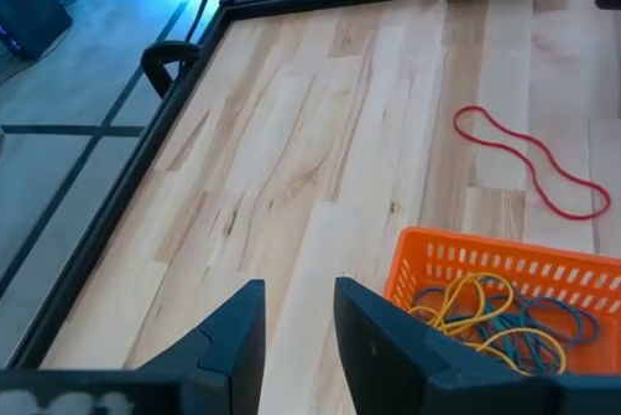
Does the end effector need a leftward or rightward shift to align with the basket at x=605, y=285?
right

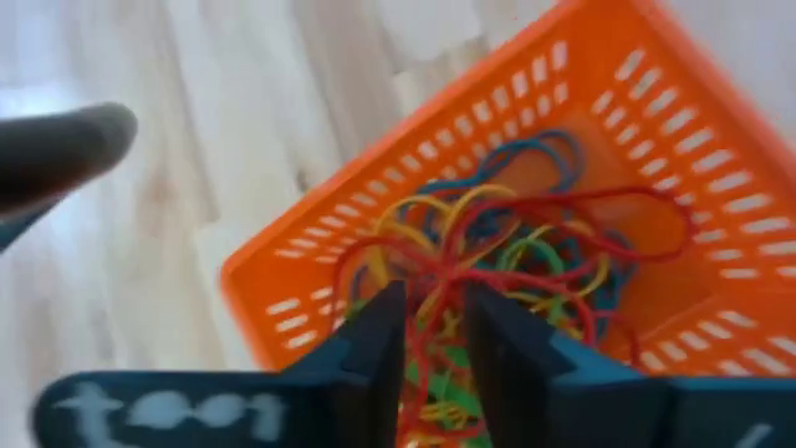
Does the end effector need a leftward or rightward shift to align with the basket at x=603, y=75?
right

